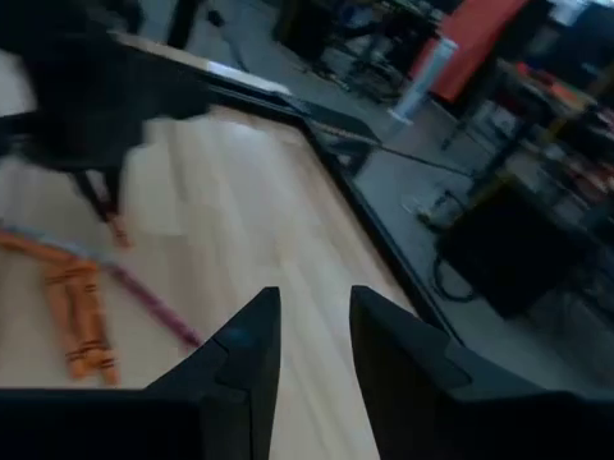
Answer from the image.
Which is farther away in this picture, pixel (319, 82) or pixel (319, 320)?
pixel (319, 82)
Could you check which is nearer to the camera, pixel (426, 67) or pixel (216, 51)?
pixel (216, 51)
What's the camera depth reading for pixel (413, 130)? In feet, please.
14.6
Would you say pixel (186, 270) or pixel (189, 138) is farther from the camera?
pixel (189, 138)
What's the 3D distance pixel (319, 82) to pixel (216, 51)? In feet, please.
4.0
